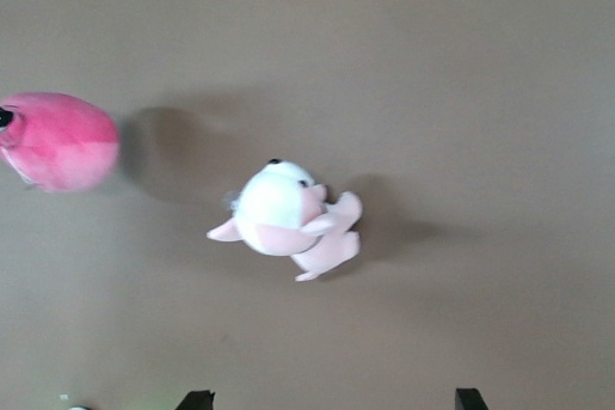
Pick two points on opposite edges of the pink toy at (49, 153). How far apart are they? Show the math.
True size ~ 14.8 cm
Endpoints: (49, 93), (49, 190)
Size in the image = 190 - 93 = 97 px
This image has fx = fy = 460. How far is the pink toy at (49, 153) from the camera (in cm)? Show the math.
Distance = focal length * true size / size in the image = 460 * 14.8 / 97 = 70.2 cm
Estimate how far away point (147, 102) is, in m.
0.81
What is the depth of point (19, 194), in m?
1.03
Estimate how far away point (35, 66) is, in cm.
94.6
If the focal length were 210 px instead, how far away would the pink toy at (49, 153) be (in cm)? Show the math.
Distance = focal length * true size / size in the image = 210 * 14.8 / 97 = 32.0 cm
